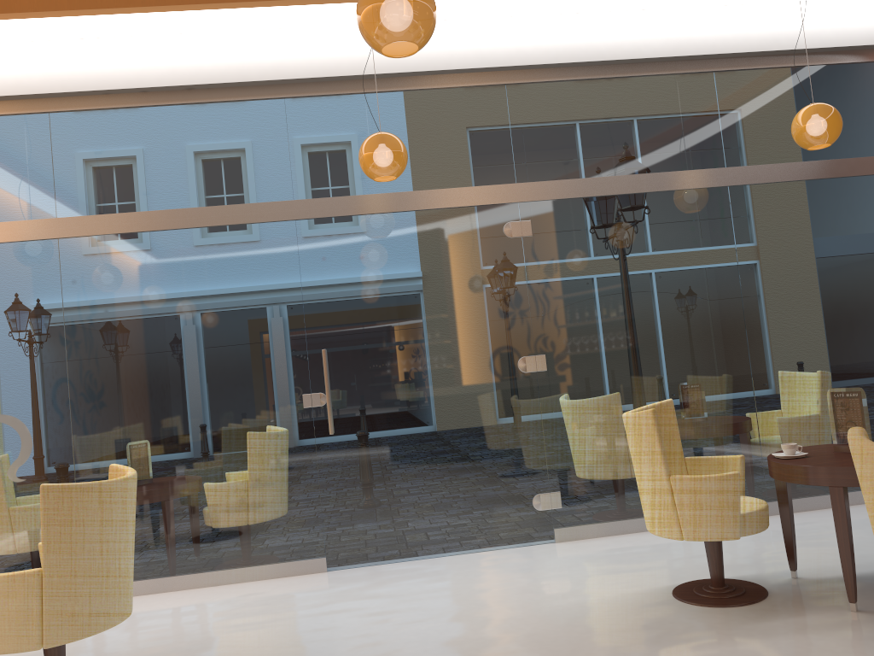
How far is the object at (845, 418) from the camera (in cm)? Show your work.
Opposite edges: (839, 388), (845, 444)
Actual size ~ 29.3 cm
Size in pixels = sqrt((845 - 839)**2 + (444 - 388)**2) = 56 px
Focal length ~ 760 px
Distance = focal length * actual size / size in pixels = 760 * 29.3 / 56 = 397.6 cm
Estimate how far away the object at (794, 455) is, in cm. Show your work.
Opposite edges: (771, 454), (807, 454)
Actual size ~ 19.3 cm
Size in pixels = 807 - 771 = 36 px
Distance = focal length * actual size / size in pixels = 760 * 19.3 / 36 = 407.4 cm
